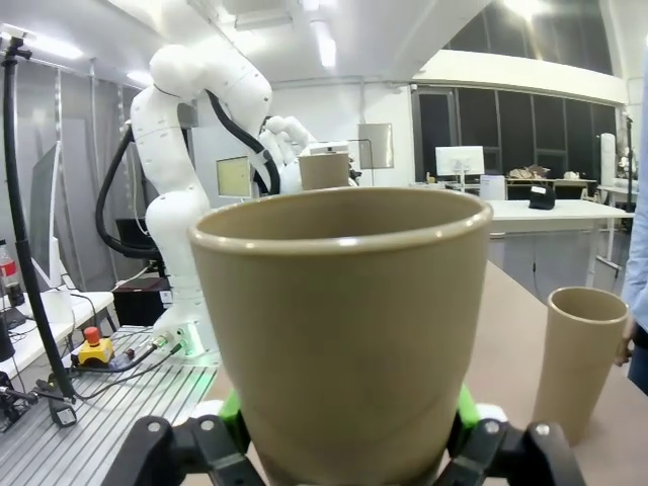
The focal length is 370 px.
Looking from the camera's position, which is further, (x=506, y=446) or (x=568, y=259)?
(x=568, y=259)

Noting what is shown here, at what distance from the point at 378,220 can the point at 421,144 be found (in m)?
5.765

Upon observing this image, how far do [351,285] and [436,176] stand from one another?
562.6 centimetres

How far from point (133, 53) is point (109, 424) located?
13.508ft

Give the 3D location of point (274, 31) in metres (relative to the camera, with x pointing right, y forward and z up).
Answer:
(-0.514, 3.308, 2.356)

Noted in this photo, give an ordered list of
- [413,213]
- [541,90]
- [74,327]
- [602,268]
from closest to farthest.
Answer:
1. [413,213]
2. [74,327]
3. [602,268]
4. [541,90]

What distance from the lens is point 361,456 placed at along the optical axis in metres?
0.079

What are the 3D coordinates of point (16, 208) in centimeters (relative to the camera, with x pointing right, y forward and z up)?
(-46.5, 40.6, 7.2)

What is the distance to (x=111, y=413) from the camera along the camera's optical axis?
61.2 cm

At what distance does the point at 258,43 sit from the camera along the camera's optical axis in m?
3.590

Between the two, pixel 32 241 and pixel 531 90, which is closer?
pixel 32 241

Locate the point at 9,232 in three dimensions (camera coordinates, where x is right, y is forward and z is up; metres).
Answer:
(-2.727, 2.304, 0.203)

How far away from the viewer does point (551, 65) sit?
4.684 meters

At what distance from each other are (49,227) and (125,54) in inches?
142.53

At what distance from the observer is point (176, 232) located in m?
0.721

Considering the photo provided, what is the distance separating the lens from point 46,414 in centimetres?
56.9

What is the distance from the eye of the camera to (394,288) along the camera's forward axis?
0.062 meters

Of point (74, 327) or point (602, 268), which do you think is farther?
point (602, 268)

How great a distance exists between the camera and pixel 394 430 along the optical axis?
0.077 meters

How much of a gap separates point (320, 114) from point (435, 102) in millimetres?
1843

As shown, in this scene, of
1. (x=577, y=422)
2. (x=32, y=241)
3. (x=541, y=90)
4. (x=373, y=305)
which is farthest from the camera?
(x=541, y=90)

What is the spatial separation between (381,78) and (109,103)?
12.804 feet

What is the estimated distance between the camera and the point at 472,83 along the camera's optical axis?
502.2 centimetres
